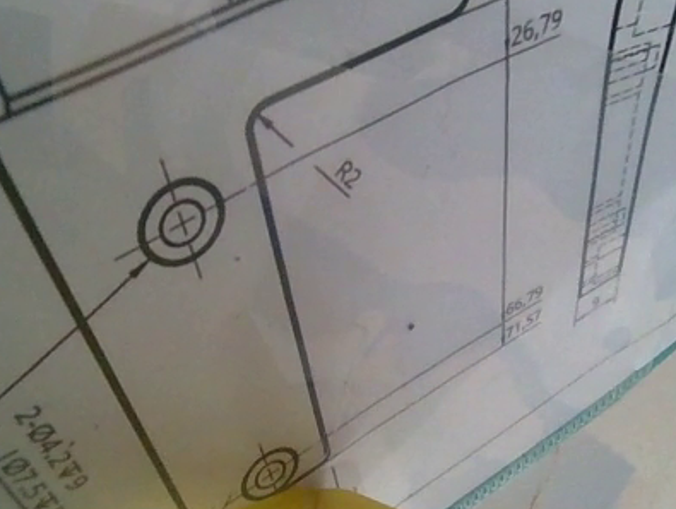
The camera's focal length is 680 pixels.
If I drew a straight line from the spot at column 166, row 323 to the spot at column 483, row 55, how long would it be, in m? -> 0.050 m
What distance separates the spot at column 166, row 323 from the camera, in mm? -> 74 mm
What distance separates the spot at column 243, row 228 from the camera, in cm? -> 7.4 cm
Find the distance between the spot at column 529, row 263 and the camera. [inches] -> 4.4 in
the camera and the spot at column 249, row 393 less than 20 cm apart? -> yes
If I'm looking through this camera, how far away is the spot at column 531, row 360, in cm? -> 12.9 cm
